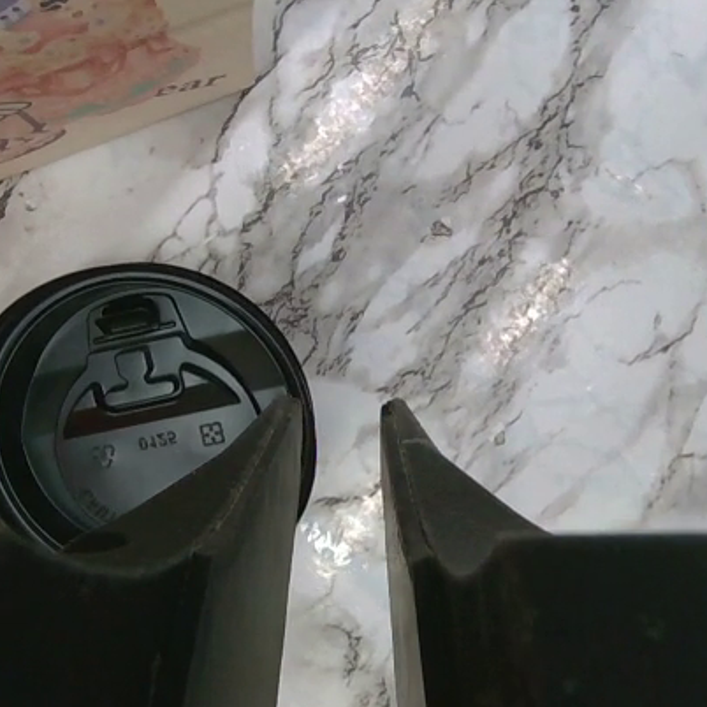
(1) Give the horizontal offset in the image from the fingertips to the black lid at pixel x=120, y=373. Give it in centimeters. Answer in a sentence.
Solution: Centering the tool tip on the black lid at pixel x=120, y=373 calls for a sideways translation of 6.2cm to the left.
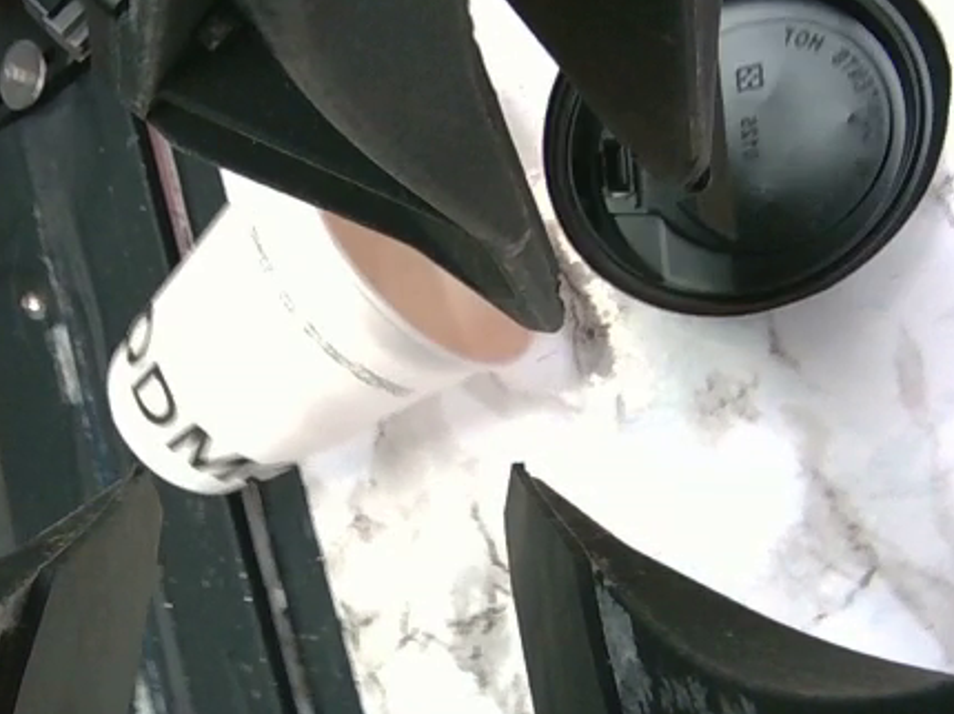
(2) Give the horizontal offset in the image from the fingertips to the black lid at pixel x=835, y=69. Give it in centimeters. Answer in a sentence.
Solution: Centering the tool tip on the black lid at pixel x=835, y=69 calls for a sideways translation of 12.2cm to the right.
